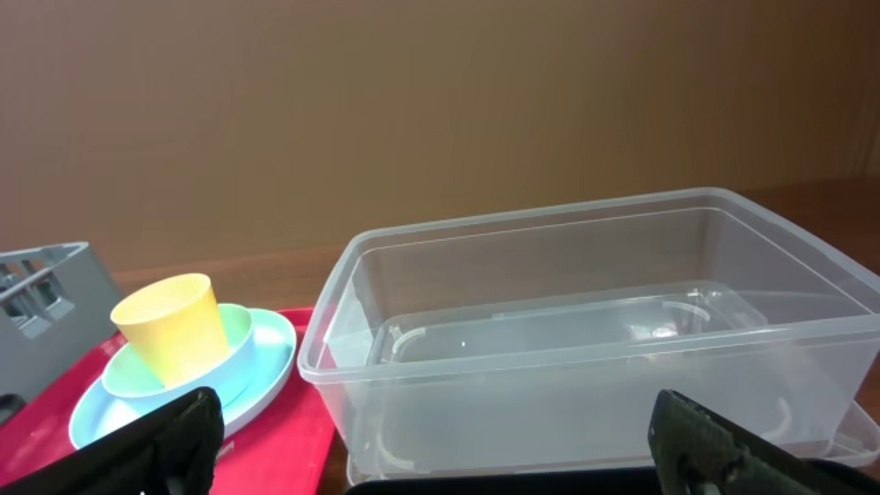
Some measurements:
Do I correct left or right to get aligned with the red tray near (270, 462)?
left
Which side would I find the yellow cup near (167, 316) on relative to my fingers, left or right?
left
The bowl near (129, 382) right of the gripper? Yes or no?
no
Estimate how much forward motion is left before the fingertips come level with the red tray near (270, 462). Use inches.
approx. 5.7 in
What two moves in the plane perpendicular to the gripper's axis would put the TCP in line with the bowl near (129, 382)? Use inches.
9.6 in left, 6.8 in down
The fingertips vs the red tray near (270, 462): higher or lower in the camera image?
higher
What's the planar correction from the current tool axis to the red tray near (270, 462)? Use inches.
4.6 in left, 7.6 in down
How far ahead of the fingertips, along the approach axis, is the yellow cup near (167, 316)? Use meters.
approx. 0.209 m
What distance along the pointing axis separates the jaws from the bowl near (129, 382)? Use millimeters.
approx. 200 mm
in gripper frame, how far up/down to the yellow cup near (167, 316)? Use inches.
4.6 in down
